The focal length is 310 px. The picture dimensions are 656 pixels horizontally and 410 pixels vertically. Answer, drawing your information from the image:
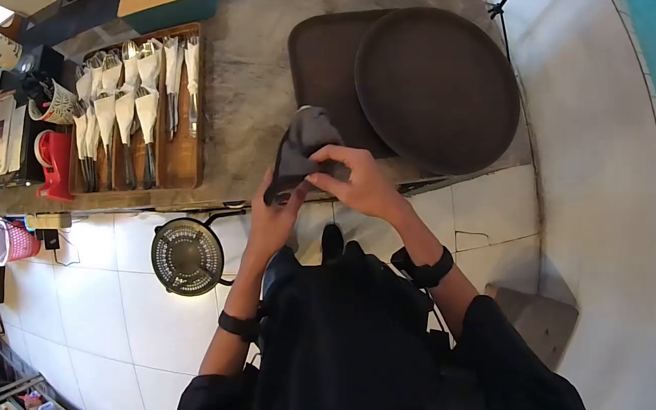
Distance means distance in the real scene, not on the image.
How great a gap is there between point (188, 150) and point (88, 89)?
309 millimetres

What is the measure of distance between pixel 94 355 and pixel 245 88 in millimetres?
2251

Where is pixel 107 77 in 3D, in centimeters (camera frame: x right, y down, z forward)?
(-47.1, -27.3, 51.0)

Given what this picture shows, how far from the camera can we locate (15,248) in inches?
50.63

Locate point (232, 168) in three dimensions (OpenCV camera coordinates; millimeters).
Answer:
(-175, -67, 554)

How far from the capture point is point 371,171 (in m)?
0.40

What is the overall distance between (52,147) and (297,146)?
22.65 inches

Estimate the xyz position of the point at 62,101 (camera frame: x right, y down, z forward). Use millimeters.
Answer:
(-588, -222, 479)

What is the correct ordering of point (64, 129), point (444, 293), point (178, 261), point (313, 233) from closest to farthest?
point (444, 293) → point (64, 129) → point (178, 261) → point (313, 233)

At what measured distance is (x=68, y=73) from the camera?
1.910ft

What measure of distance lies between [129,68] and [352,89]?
0.48m

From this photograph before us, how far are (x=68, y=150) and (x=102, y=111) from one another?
140 mm

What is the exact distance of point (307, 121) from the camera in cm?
42.9

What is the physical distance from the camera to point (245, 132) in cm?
56.0

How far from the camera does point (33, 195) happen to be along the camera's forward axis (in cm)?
53.6

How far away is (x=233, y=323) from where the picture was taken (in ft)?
1.30

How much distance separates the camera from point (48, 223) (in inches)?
23.23

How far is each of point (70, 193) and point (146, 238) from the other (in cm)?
111.3

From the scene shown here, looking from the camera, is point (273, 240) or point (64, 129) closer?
point (273, 240)

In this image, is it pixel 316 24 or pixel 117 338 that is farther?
pixel 117 338

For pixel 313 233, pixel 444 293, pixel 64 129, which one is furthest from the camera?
pixel 313 233

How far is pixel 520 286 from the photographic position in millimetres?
1638

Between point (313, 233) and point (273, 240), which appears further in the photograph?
point (313, 233)
